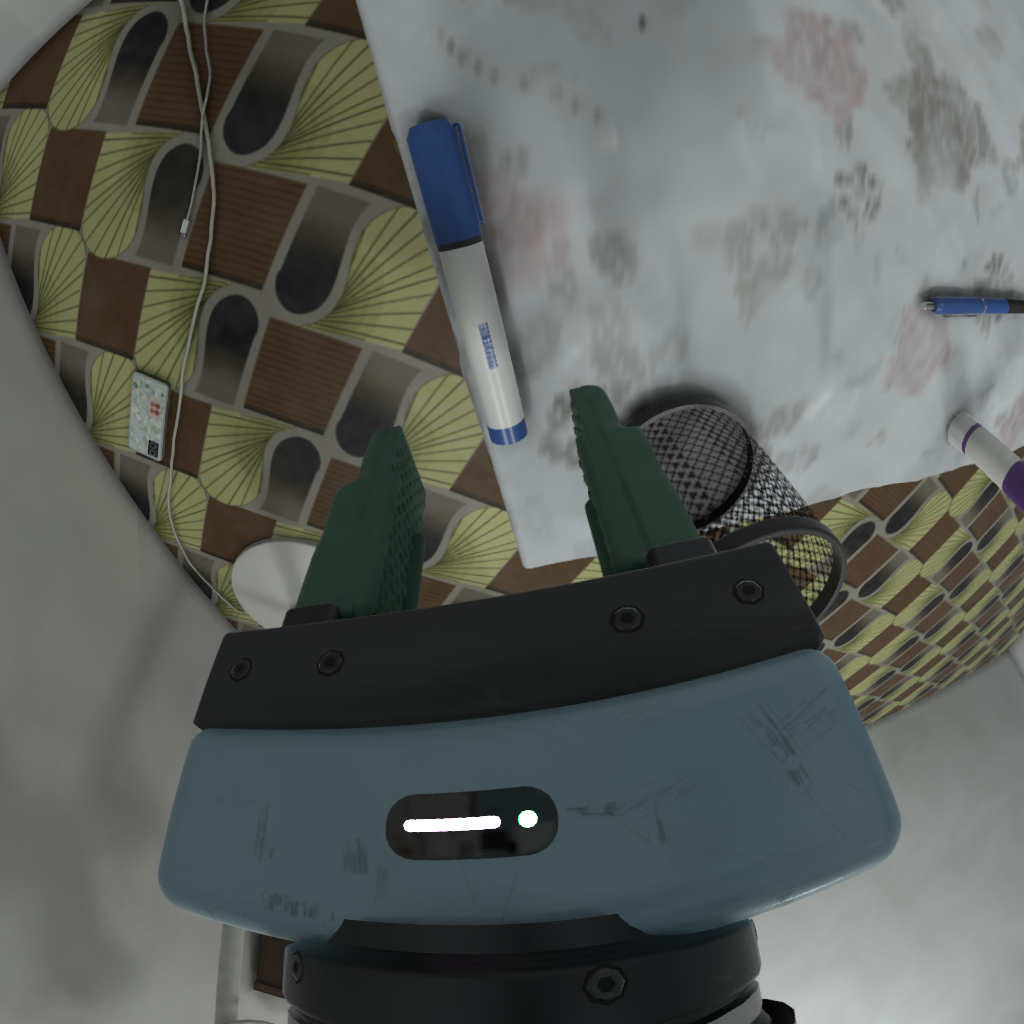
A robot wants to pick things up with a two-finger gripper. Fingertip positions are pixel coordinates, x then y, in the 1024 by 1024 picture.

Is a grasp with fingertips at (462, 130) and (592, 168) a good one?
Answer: No

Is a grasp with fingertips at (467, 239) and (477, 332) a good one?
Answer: No

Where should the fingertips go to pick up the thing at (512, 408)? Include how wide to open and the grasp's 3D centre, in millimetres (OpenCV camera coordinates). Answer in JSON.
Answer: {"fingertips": [[425, 298], [521, 276]], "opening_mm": 39, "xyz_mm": [-15, -89, 173]}

